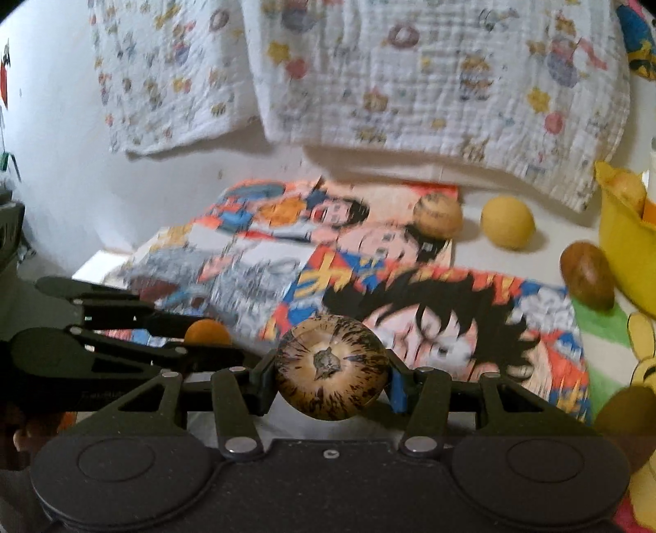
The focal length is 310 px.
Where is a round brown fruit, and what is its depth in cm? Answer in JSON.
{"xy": [331, 363], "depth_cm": 11.4}
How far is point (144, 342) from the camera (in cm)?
25.0
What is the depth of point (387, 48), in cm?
27.2
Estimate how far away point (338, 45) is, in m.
0.283
